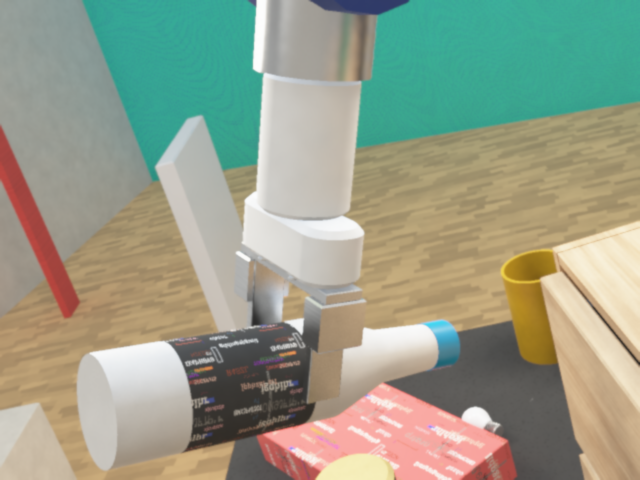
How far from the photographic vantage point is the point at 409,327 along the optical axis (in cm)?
58.6

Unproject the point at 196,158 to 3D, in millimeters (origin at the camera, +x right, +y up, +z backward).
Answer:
(-310, 205, -2362)

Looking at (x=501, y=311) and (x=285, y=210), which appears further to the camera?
(x=501, y=311)

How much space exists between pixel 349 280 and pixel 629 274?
0.139 meters

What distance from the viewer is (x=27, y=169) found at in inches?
162.02

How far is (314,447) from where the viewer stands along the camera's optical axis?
0.906m

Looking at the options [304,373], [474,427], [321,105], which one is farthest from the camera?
[474,427]

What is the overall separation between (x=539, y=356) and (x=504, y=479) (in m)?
0.188

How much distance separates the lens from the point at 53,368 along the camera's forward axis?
330.2 cm

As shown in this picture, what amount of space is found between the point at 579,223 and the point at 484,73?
1.215 meters

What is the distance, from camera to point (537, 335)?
977 millimetres

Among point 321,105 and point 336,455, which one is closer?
point 321,105

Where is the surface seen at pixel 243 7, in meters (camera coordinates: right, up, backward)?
(-0.354, 1.076, -4.349)

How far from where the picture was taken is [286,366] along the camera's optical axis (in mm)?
509

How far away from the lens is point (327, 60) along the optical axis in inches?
18.12

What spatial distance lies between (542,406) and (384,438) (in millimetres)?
166

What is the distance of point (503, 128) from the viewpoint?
416.6 cm
